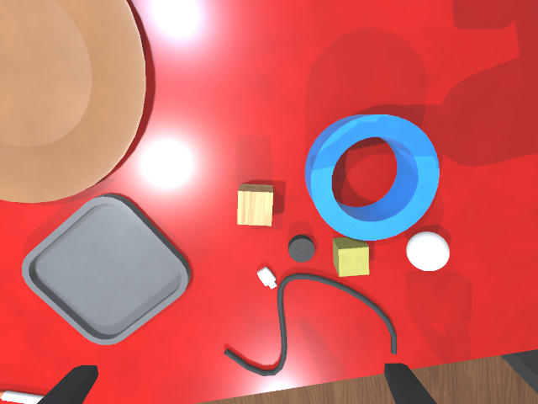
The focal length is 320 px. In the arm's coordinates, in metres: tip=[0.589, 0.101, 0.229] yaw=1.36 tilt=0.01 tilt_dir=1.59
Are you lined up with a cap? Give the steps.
Cap: pixel (301, 248)
Going straight down, the gripper lands at: (258, 197)
Offset right in the picture ≈ 0.043 m
Offset up in the picture ≈ -0.061 m
Picture right, in the arm's axes = (cos(yaw), sin(yaw)) = (cos(1.36), sin(1.36)) = (0.209, 0.978)
Picture up, in the arm's axes = (-sin(yaw), cos(yaw)) = (-0.978, 0.209)
Move = offset right × picture right + offset up × picture up = 0.043 × (0.209, 0.978) + (-0.061) × (-0.978, 0.209) = (0.069, 0.029) m
Target = tip + move = (0.589, 0.101) + (0.069, 0.029) = (0.658, 0.130) m
Length of the move = √(0.069² + 0.029²) = 0.075 m
Lined up (within 0.02 m)? 0.075 ≥ 0.02, so no
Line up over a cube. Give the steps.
Cube: pixel (255, 204)
Going straight down, the gripper lands at: (258, 197)
Offset right in the picture ≈ -0.004 m
Offset up in the picture ≈ -0.007 m
Picture right, in the arm's axes = (cos(yaw), sin(yaw)) = (cos(1.36), sin(1.36)) = (0.209, 0.978)
Picture up, in the arm's axes = (-sin(yaw), cos(yaw)) = (-0.978, 0.209)
Move = offset right × picture right + offset up × picture up = -0.004 × (0.209, 0.978) + (-0.007) × (-0.978, 0.209) = (0.006, -0.005) m
Target = tip + move = (0.589, 0.101) + (0.006, -0.005) = (0.595, 0.096) m
Length of the move = √(0.006² + (-0.005)²) = 0.008 m
Lined up before moving (within 0.02 m)? 0.008 < 0.02, so yes
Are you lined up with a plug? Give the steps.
Plug: pixel (267, 277)
Going straight down, the gripper lands at: (258, 197)
Offset right in the picture ≈ 0.008 m
Offset up in the picture ≈ -0.098 m
Picture right, in the arm's axes = (cos(yaw), sin(yaw)) = (cos(1.36), sin(1.36)) = (0.209, 0.978)
Picture up, in the arm's axes = (-sin(yaw), cos(yaw)) = (-0.978, 0.209)
Move = offset right × picture right + offset up × picture up = 0.008 × (0.209, 0.978) + (-0.098) × (-0.978, 0.209) = (0.098, -0.013) m
Target = tip + move = (0.589, 0.101) + (0.098, -0.013) = (0.687, 0.088) m
Length of the move = √(0.098² + (-0.013)²) = 0.099 m
Lined up (within 0.02 m)? 0.099 ≥ 0.02, so no
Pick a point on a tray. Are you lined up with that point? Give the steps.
Tray: pixel (107, 269)
Going straight down, the gripper lands at: (258, 197)
Offset right in the picture ≈ -0.168 m
Offset up in the picture ≈ -0.088 m
Picture right, in the arm's axes = (cos(yaw), sin(yaw)) = (cos(1.36), sin(1.36)) = (0.209, 0.978)
Picture up, in the arm's axes = (-sin(yaw), cos(yaw)) = (-0.978, 0.209)
Move = offset right × picture right + offset up × picture up = -0.168 × (0.209, 0.978) + (-0.088) × (-0.978, 0.209) = (0.051, -0.183) m
Target = tip + move = (0.589, 0.101) + (0.051, -0.183) = (0.640, -0.082) m
Length of the move = √(0.051² + (-0.183)²) = 0.190 m
Lined up (within 0.02 m)? 0.190 ≥ 0.02, so no
